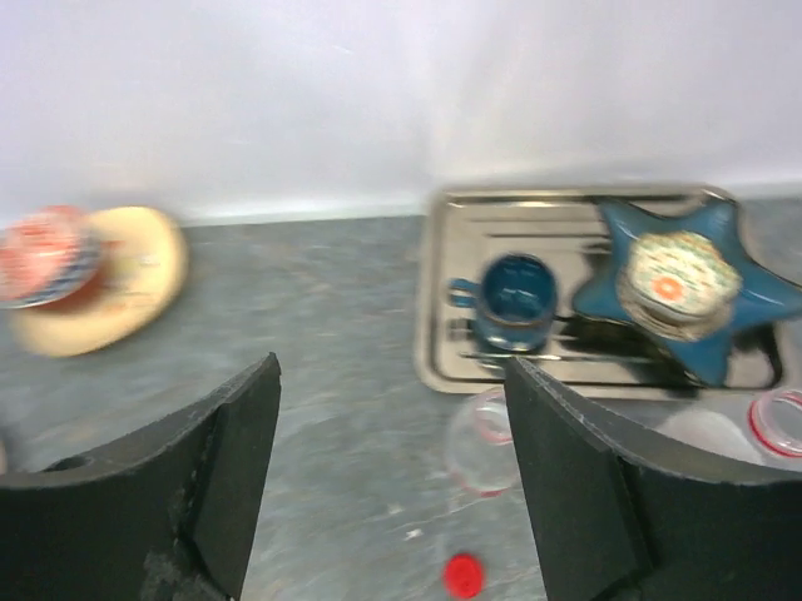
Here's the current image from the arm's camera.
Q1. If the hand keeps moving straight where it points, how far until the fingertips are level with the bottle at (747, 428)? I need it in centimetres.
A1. 2.6

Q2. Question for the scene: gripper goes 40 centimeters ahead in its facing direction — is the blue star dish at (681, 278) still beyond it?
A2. no

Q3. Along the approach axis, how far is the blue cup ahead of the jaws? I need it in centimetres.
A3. 24.4

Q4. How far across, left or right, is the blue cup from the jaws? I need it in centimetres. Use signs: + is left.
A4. -12.1

